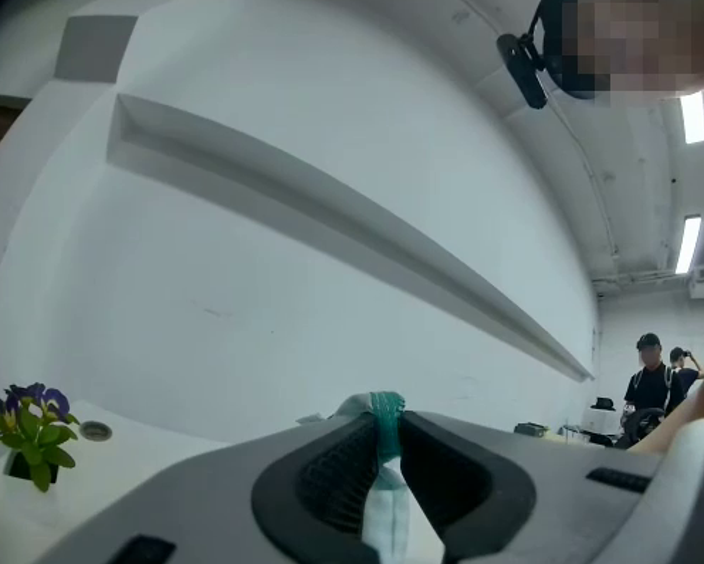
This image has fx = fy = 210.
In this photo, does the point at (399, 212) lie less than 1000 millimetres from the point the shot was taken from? Yes
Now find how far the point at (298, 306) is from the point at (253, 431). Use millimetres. ~393 millimetres
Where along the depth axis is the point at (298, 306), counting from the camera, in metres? ~0.650 metres
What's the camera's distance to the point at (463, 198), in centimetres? ~83.8 centimetres
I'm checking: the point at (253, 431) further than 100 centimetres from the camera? No
